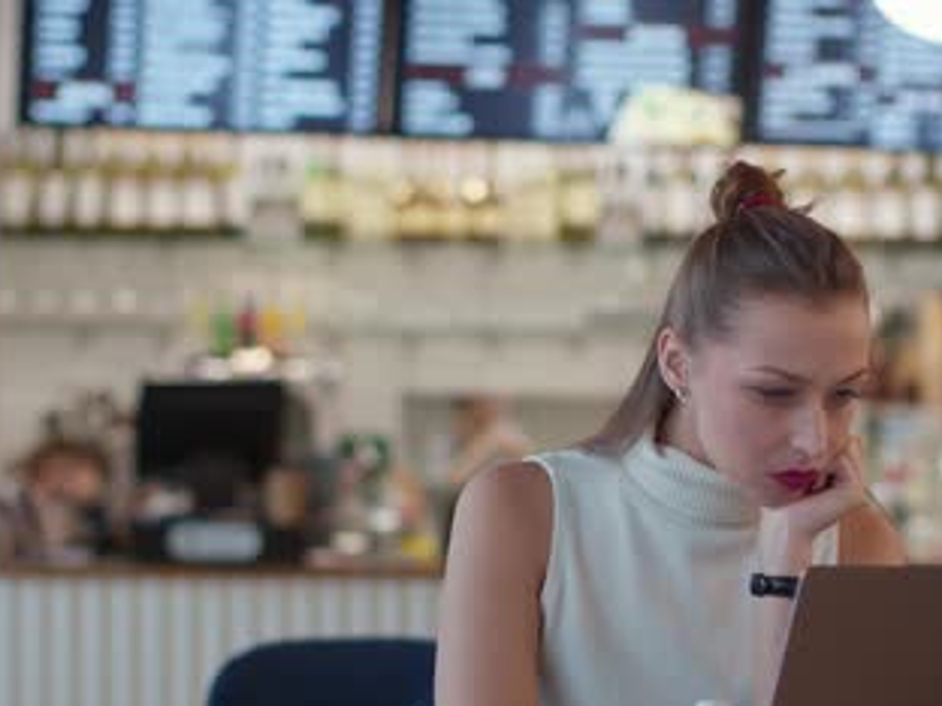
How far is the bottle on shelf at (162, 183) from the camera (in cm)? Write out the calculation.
Edges: (165, 136), (165, 229)
Physical size ≈ 26.5 cm
Size in pixels = 229 - 136 = 93 px
Focal length ≈ 2600 px
Depth = focal length × physical size / size in pixels = 2600 × 26.5 / 93 = 740.9 cm
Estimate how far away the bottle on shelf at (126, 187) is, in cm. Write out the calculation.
Edges: (126, 133), (126, 230)
Physical size ≈ 27.5 cm
Size in pixels = 230 - 133 = 97 px
Depth = focal length × physical size / size in pixels = 2600 × 27.5 / 97 = 737.1 cm
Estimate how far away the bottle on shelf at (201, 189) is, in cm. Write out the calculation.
Edges: (202, 148), (195, 230)
Physical size ≈ 23.5 cm
Size in pixels = √((202 - 195)² + (230 - 148)²) = 82 px
Depth = focal length × physical size / size in pixels = 2600 × 23.5 / 82 = 745.1 cm
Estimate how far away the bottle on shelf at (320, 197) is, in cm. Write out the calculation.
Edges: (319, 155), (324, 241)
Physical size ≈ 24.6 cm
Size in pixels = √((324 - 319)² + (241 - 155)²) = 86 px
Depth = focal length × physical size / size in pixels = 2600 × 24.6 / 86 = 743.7 cm
